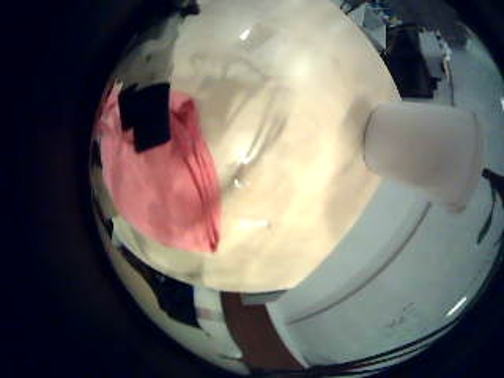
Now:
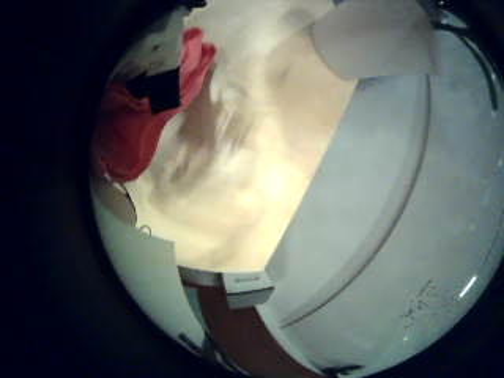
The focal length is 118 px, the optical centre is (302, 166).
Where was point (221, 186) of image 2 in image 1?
[285, 260]
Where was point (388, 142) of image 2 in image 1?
[402, 190]
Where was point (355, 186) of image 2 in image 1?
[367, 223]
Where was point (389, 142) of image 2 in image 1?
[404, 190]
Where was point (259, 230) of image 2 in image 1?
[298, 272]
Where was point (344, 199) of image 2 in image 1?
[356, 232]
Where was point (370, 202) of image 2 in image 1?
[377, 239]
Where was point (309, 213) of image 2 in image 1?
hidden
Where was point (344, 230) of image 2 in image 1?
[351, 256]
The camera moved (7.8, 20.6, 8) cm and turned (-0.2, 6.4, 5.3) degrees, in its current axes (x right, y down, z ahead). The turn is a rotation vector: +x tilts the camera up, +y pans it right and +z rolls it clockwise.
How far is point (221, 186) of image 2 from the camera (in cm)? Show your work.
Match in image 1: (285, 260)
Lens distortion: too large to triangulate
Estimated depth: about 15.9 cm
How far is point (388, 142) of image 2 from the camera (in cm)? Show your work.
Match in image 1: (402, 190)
Lens distortion: too large to triangulate
Estimated depth: about 51.6 cm
